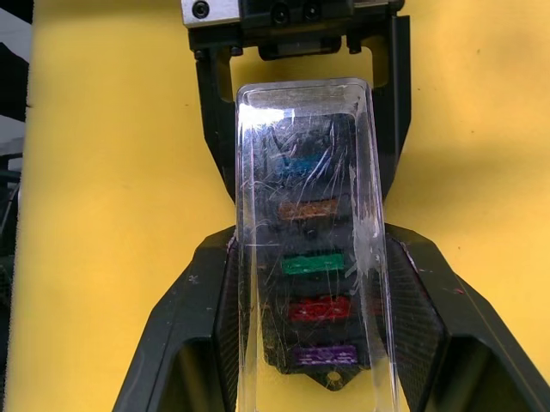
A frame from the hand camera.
The purple fuse at pixel [331, 355] is how far from the camera? Give it in cm. No need to be exact.
Answer: 9 cm
